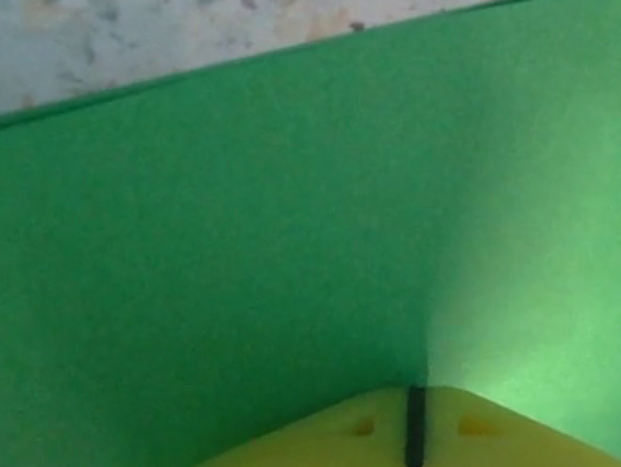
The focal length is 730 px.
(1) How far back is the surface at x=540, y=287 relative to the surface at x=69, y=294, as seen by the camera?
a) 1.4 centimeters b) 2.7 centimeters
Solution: b)
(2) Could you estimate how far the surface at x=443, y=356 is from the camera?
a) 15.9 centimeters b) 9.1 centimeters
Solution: b)
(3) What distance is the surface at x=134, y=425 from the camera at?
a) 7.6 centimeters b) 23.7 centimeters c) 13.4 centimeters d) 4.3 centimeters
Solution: a)
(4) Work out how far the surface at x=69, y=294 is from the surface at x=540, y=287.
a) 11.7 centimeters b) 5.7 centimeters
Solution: b)
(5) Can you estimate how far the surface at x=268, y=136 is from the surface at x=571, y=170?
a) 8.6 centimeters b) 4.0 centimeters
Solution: b)
